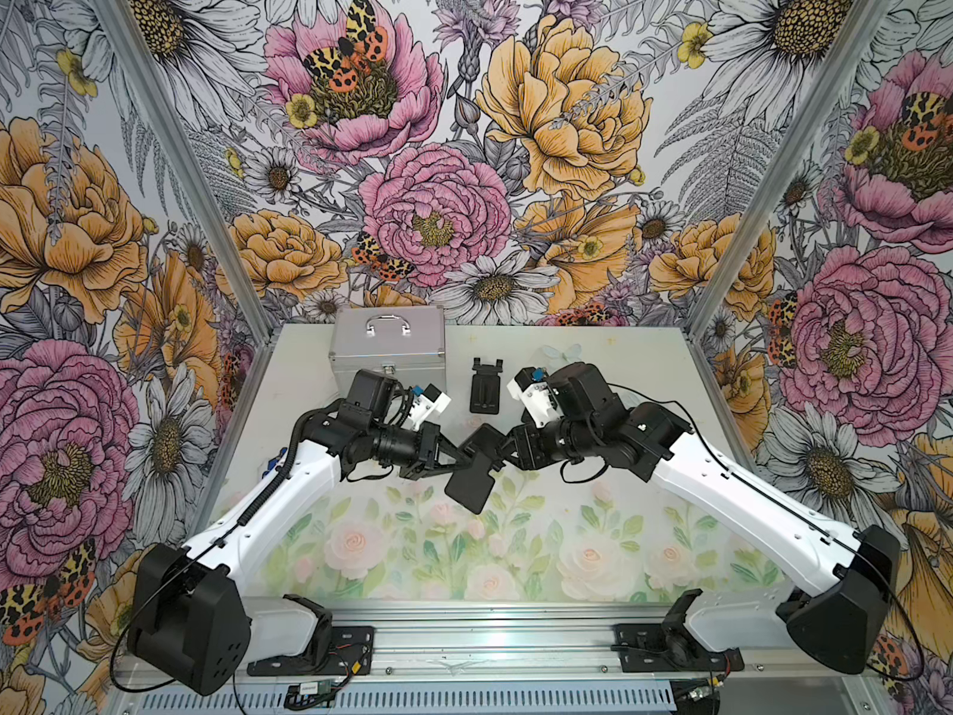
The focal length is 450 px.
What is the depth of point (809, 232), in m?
0.874
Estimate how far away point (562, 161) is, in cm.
93.0
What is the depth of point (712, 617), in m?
0.602
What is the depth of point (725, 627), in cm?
58.4
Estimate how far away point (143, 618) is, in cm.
41.9
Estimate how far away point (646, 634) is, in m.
0.765
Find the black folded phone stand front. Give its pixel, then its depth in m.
(485, 385), 1.029 m
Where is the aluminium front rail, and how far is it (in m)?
(440, 649), 0.771 m
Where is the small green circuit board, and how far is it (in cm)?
(321, 692), 71.5 cm
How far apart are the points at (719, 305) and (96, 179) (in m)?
1.330
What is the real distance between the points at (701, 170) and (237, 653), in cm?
112.0
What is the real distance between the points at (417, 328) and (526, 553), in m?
0.524
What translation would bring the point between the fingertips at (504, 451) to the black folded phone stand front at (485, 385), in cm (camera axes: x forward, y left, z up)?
28.6, 1.6, 9.9
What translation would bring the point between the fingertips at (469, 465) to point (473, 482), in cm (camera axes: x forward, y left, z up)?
0.1, -0.7, -2.8
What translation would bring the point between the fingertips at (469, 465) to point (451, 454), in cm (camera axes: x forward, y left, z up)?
-0.7, 2.9, 1.8
